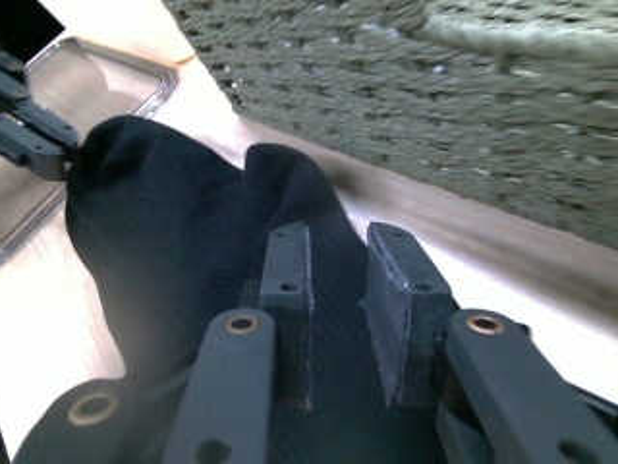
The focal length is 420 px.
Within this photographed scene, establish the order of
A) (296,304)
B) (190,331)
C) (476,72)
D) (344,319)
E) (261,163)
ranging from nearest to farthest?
(296,304)
(476,72)
(344,319)
(190,331)
(261,163)

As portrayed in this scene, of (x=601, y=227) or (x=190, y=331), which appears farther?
(x=190, y=331)

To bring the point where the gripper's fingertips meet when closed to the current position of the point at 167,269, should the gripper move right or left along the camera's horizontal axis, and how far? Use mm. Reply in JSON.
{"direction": "left", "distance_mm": 74}

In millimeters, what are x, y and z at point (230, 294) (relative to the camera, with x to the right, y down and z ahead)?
(-33, 26, 175)

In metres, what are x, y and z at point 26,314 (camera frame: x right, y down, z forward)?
(-0.162, 0.047, 0.236)

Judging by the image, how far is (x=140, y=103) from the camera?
318 millimetres

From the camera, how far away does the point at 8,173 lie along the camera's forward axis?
13.69 inches

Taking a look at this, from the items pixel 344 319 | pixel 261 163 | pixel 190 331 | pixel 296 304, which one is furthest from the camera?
pixel 261 163

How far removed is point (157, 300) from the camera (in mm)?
190

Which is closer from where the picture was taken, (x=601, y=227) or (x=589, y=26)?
(x=589, y=26)

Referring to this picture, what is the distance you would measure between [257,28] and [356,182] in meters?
0.077

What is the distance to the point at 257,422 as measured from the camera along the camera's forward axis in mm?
50

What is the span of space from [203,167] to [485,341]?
186 mm

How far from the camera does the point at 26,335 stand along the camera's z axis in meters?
0.225

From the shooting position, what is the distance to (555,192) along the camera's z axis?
0.130 metres

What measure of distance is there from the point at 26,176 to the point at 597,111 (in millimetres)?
375

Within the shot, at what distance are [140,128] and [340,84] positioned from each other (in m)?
0.138

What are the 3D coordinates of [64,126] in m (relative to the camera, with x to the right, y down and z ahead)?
(-0.137, -0.059, 0.231)

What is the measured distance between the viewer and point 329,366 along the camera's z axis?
125mm

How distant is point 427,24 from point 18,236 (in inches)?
11.40

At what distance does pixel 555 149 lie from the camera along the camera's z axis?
0.117 meters

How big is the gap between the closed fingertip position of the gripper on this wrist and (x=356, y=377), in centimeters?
3.6

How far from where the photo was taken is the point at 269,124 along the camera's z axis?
235 millimetres

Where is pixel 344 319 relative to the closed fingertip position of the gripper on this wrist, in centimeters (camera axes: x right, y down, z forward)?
(0.5, 2.3, 2.5)

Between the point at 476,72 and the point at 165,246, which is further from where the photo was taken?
the point at 165,246

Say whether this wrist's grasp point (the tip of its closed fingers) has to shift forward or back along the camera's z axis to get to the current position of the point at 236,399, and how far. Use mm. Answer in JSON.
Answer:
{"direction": "back", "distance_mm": 59}
